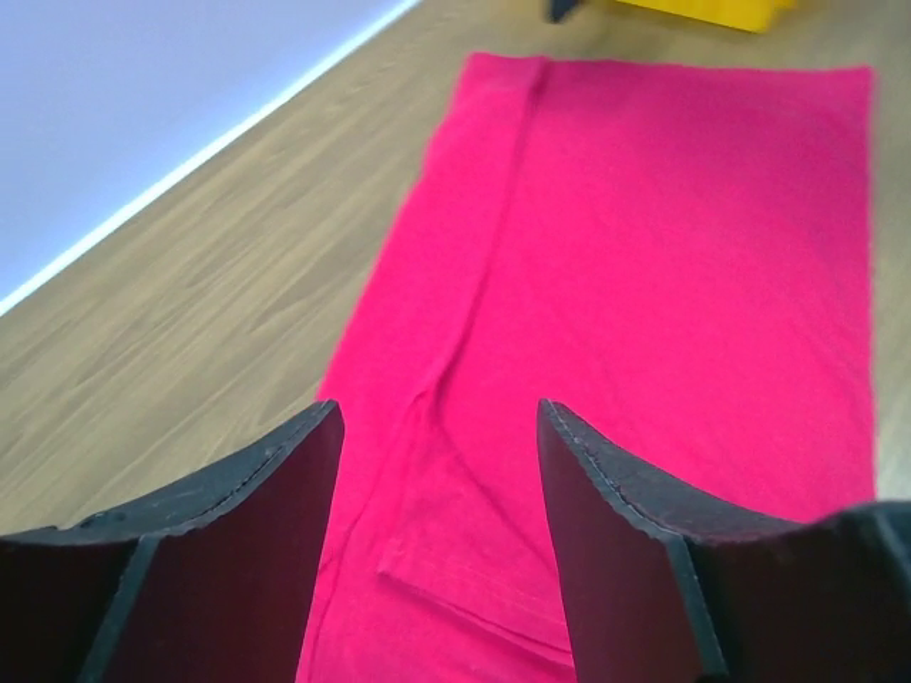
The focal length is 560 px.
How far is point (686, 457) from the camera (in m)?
0.34
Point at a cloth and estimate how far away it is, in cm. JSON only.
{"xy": [628, 242], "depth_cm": 42.9}
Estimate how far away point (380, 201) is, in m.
0.50
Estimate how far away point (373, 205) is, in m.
0.50
